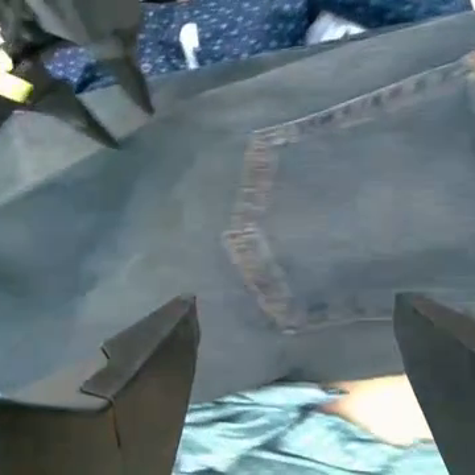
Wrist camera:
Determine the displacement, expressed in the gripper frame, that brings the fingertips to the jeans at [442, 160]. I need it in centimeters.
right: 10 centimetres, up: 1 centimetre, forward: 16 centimetres

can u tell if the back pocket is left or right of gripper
right

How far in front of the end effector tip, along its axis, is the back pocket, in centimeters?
approx. 15 centimetres

